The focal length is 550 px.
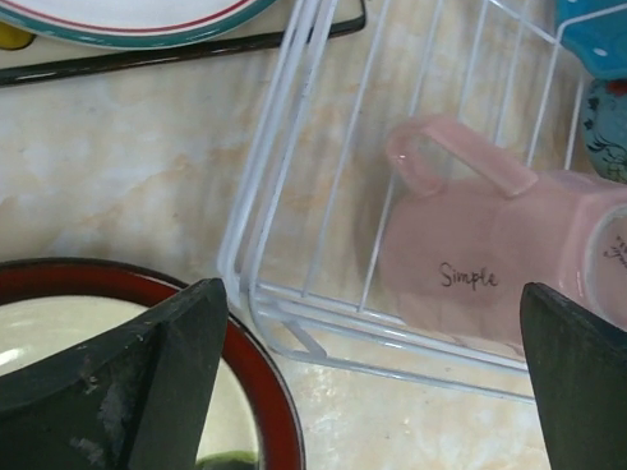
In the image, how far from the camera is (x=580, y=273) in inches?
7.01

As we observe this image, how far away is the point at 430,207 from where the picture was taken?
24.2cm

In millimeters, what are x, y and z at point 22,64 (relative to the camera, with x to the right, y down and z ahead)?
(-111, -65, 221)

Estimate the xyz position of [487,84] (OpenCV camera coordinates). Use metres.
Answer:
(0.110, -0.095, 0.337)

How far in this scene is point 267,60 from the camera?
0.281 metres

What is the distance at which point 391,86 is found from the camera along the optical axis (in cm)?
30.9

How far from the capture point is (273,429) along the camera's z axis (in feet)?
0.846

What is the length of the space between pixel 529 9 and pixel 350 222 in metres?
0.198

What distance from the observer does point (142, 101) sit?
0.843 ft

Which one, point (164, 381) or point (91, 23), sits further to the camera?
point (91, 23)

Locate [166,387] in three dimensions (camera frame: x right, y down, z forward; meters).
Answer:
(-0.028, 0.029, 0.110)

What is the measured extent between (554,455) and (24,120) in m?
0.231

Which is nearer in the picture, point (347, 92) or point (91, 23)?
point (91, 23)

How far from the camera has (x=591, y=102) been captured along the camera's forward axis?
12.77 inches

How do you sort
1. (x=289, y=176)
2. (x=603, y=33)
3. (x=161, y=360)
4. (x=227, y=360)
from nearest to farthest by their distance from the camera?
(x=161, y=360)
(x=227, y=360)
(x=289, y=176)
(x=603, y=33)

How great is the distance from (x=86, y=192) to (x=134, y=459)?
0.573ft

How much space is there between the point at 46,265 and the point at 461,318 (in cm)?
16.4

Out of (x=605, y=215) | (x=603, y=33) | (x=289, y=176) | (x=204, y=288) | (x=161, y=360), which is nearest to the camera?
(x=161, y=360)

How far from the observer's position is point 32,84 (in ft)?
0.787

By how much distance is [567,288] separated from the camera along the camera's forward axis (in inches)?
7.02

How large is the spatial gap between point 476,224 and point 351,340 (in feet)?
0.364

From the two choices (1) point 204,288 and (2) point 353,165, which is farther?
(2) point 353,165

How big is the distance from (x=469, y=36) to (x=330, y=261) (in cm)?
16.7
